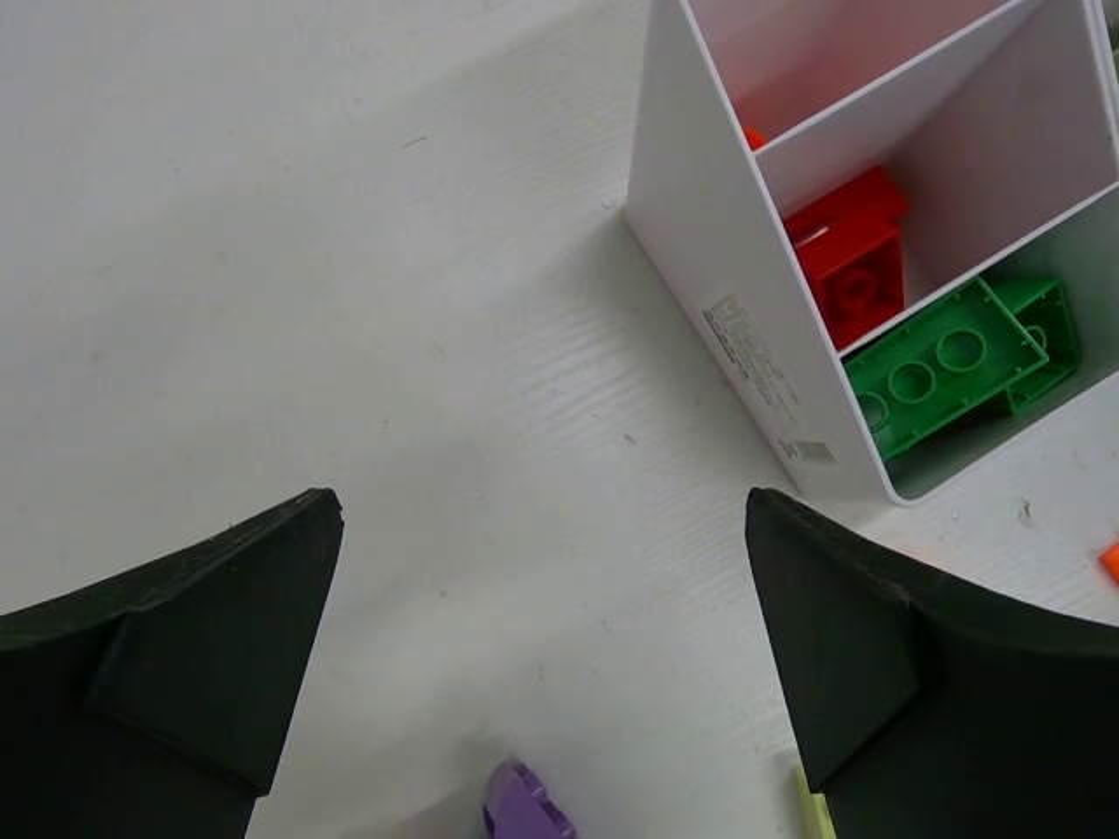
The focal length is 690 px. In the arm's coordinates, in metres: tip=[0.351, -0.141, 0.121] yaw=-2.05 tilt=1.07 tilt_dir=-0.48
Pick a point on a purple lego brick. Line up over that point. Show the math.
Purple lego brick: at (518, 811)
Spot straight below the gripper: (549, 523)
Offset right in the picture ~ -0.009 m
Offset up in the picture ~ -0.091 m
Picture right, in the arm's axes = (cos(yaw), sin(yaw)) = (cos(-2.05), sin(-2.05)) = (-0.461, -0.887)
Picture up, in the arm's axes = (-sin(yaw), cos(yaw)) = (0.887, -0.461)
Move = offset right * picture right + offset up * picture up = -0.009 * (-0.461, -0.887) + (-0.091) * (0.887, -0.461) = (-0.077, 0.050) m
Goal = tip + move = (0.351, -0.141) + (-0.077, 0.050) = (0.274, -0.091) m
Distance to move = sqrt((-0.077)**2 + 0.050**2) = 0.092 m
Lined up before moving (within 0.02 m)? 0.092 >= 0.02, so no
